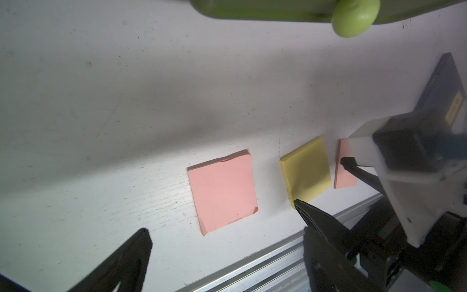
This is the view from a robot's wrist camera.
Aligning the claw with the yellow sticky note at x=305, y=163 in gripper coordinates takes 109 mm right and 44 mm down.
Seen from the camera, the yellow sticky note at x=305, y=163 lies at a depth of 240 mm.
